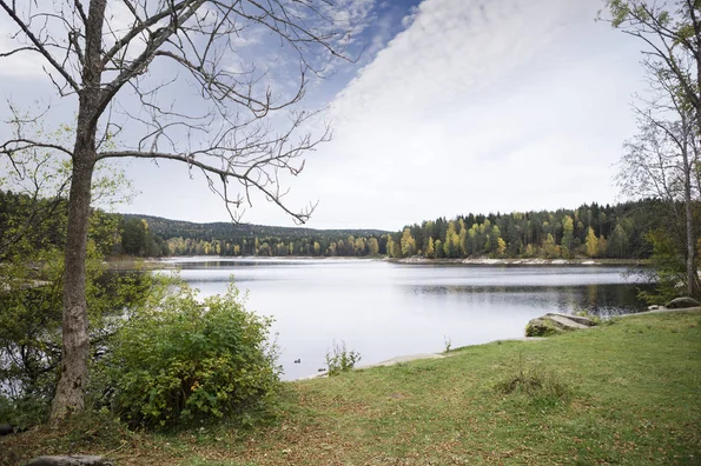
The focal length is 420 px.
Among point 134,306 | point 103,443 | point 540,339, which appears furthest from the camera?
point 540,339

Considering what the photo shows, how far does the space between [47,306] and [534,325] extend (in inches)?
641

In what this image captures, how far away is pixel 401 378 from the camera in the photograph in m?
10.0

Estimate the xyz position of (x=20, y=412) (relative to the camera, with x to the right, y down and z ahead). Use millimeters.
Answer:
(-5218, 2844, 6610)

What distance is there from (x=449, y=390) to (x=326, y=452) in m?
3.79

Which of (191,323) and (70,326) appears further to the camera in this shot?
(191,323)

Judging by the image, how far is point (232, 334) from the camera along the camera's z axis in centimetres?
763

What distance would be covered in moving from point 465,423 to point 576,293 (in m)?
39.2

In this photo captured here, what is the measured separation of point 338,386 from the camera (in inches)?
384

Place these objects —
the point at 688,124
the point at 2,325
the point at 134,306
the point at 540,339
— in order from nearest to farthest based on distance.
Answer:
1. the point at 2,325
2. the point at 134,306
3. the point at 540,339
4. the point at 688,124

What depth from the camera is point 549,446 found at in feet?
18.9

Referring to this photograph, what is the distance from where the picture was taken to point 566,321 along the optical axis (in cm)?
1744

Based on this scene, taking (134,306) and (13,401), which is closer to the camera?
(13,401)

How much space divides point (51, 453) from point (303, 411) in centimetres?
389

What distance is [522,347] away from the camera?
12.7 metres

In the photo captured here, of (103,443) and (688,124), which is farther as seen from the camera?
(688,124)

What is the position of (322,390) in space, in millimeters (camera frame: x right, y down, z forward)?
(-642, 3579, 9512)

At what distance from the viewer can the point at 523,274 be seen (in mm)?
72892

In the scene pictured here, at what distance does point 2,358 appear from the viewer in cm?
952

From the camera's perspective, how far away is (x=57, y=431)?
18.4ft

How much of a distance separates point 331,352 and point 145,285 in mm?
11489

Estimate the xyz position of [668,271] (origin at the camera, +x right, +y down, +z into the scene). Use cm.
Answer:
(1821, 220, 2399)

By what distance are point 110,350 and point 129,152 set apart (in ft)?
13.8
